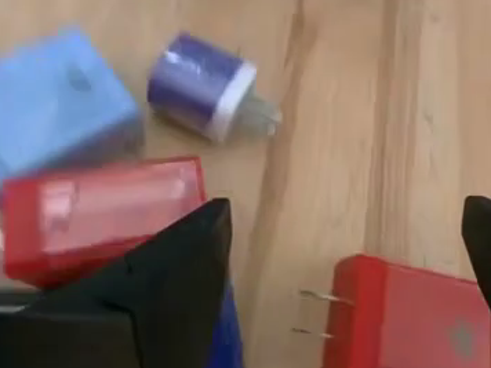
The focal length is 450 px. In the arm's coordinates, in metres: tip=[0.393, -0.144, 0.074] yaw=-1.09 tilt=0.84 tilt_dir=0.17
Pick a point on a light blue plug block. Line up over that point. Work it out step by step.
Light blue plug block: at (35, 113)
Going straight down, the gripper lands at: (268, 262)
Gap right in the picture ≈ -0.086 m
Gap up in the picture ≈ 0.039 m
Picture right, in the arm's axes = (cos(yaw), sin(yaw)) = (cos(-1.09), sin(-1.09)) = (0.462, -0.887)
Picture up, in the arm's axes = (-sin(yaw), cos(yaw)) = (0.887, 0.462)
Move = gap right · picture right + gap up · picture up = -0.086 · (0.462, -0.887) + 0.039 · (0.887, 0.462) = (-0.005, 0.094) m
Goal = tip + move = (0.393, -0.144) + (-0.005, 0.094) = (0.388, -0.050) m
Length of the move = √((-0.005)² + 0.094²) = 0.094 m
Lined up before the move (within 0.02 m)? 0.094 ≥ 0.02, so no
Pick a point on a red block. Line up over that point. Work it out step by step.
Red block: at (84, 212)
Going straight down, the gripper lands at: (268, 262)
Gap right in the picture ≈ -0.063 m
Gap up in the picture ≈ 0.003 m
Picture right, in the arm's axes = (cos(yaw), sin(yaw)) = (cos(-1.09), sin(-1.09)) = (0.462, -0.887)
Picture up, in the arm's axes = (-sin(yaw), cos(yaw)) = (0.887, 0.462)
Move = gap right · picture right + gap up · picture up = -0.063 · (0.462, -0.887) + 0.003 · (0.887, 0.462) = (-0.026, 0.057) m
Goal = tip + move = (0.393, -0.144) + (-0.026, 0.057) = (0.367, -0.087) m
Length of the move = √((-0.026)² + 0.057²) = 0.063 m
Lined up before the move (within 0.02 m)? 0.063 ≥ 0.02, so no
